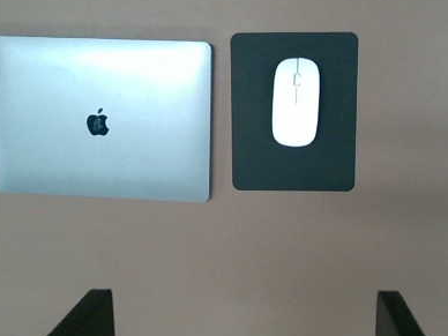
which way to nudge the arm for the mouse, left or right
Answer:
right
